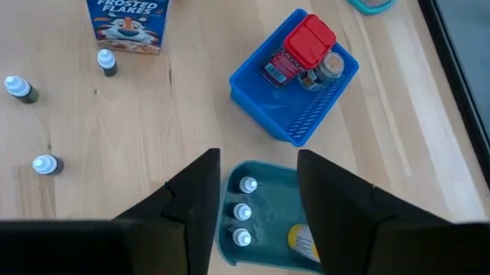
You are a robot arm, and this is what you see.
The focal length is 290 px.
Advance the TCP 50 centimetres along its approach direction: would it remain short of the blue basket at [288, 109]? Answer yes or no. No.
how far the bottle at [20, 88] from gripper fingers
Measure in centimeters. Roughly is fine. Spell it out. Twenty-eight centimetres.
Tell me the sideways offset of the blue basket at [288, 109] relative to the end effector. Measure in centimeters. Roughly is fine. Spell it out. Six centimetres to the right.
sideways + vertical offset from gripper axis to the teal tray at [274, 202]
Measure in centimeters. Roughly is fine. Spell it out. Four centimetres to the right and seventeen centimetres down.
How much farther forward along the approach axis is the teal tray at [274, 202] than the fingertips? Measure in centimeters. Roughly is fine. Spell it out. Twenty centimetres.
